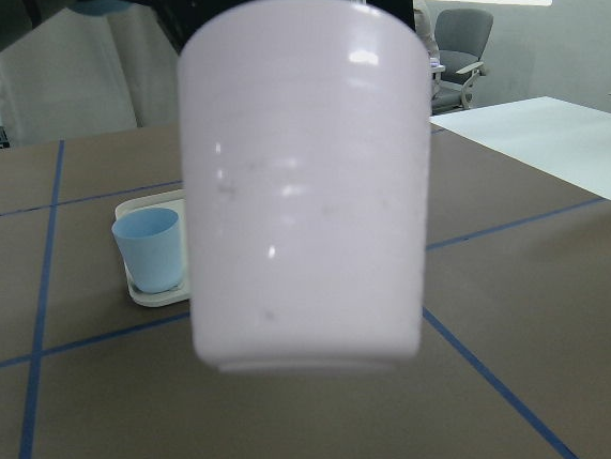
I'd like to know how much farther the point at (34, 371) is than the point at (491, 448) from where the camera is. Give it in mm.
107 mm.
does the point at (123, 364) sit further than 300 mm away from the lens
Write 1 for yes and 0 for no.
1
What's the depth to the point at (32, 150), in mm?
1123 mm.
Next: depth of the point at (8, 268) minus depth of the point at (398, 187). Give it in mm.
526 mm.
